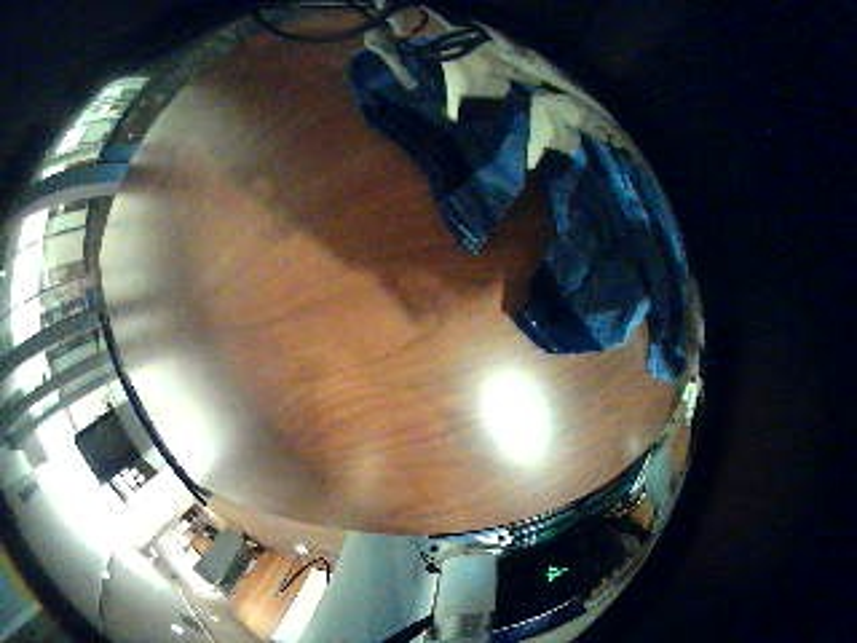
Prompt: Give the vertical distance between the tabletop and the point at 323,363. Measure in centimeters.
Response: Its height is 0.0 cm.

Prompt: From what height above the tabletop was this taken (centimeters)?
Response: The camera is at 8.7 cm.

